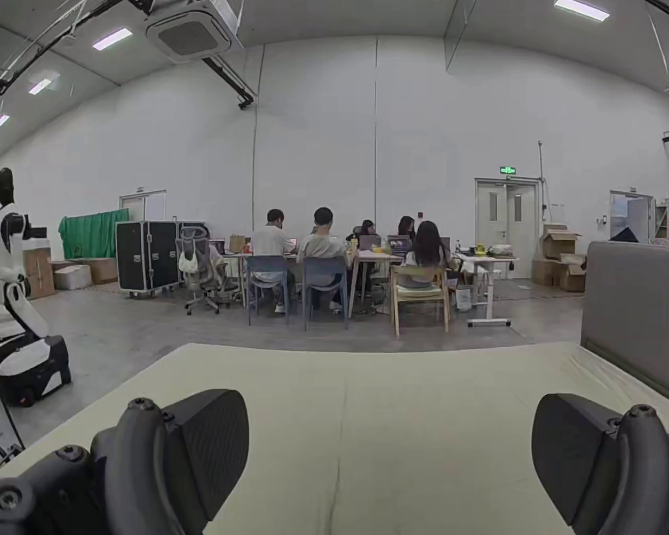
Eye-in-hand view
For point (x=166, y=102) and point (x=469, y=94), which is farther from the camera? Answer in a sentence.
Between point (x=166, y=102) and point (x=469, y=94), the greater distance from the camera belongs to point (x=166, y=102).

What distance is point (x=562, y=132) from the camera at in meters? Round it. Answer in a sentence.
From the lens, point (x=562, y=132) is about 5.1 metres away.

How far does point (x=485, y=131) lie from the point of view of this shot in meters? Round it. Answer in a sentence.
Point (x=485, y=131) sits 5.4 metres from the camera.

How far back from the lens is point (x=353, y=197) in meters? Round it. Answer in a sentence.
The distance from the camera to point (x=353, y=197) is 6.0 metres.

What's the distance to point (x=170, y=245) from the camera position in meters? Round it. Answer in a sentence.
Point (x=170, y=245) lies at roughly 5.3 metres from the camera.

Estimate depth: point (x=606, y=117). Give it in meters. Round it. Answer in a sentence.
The image puts point (x=606, y=117) at a depth of 4.8 metres.

